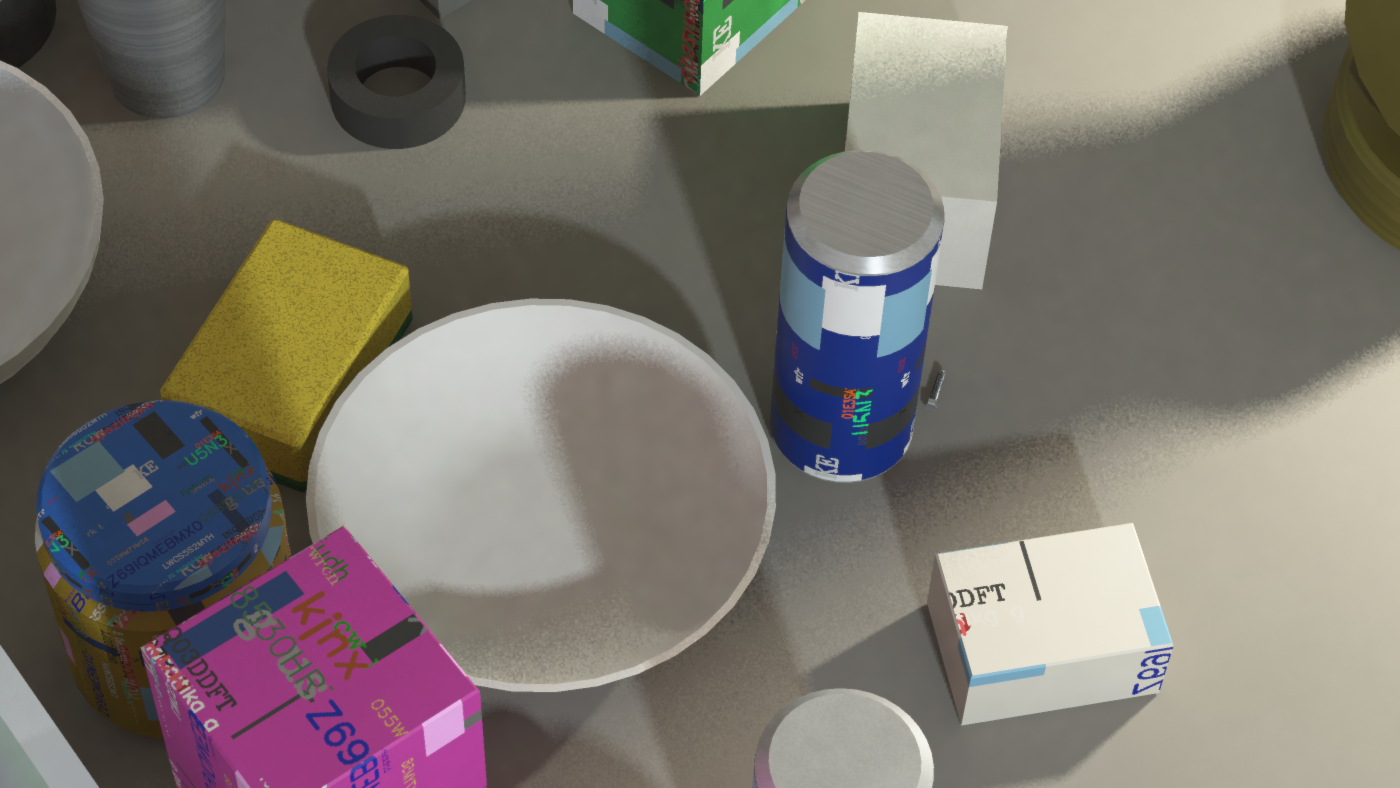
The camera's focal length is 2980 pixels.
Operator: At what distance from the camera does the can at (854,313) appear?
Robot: about 100.3 centimetres
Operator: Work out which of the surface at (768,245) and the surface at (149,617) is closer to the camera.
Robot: the surface at (149,617)
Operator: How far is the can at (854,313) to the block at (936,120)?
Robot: about 14.7 centimetres
